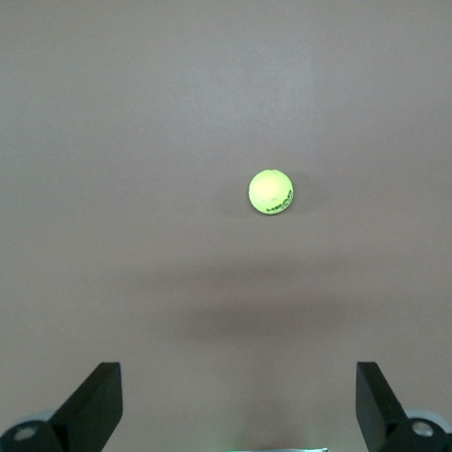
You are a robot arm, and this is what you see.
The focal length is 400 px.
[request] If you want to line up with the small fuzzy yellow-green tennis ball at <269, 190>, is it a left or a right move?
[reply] right
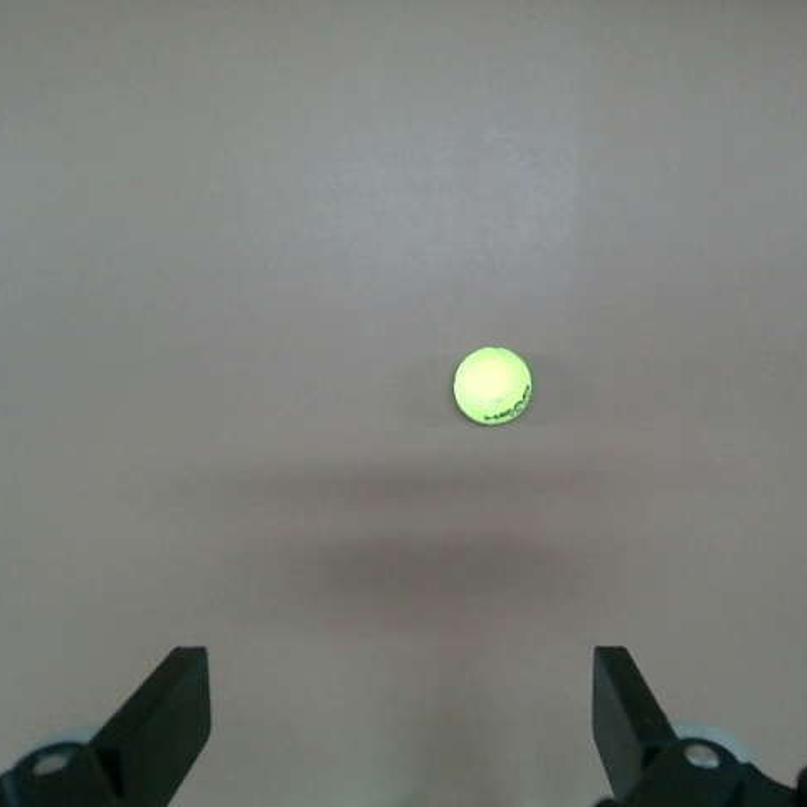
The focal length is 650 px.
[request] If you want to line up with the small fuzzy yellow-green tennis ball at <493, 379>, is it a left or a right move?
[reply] right
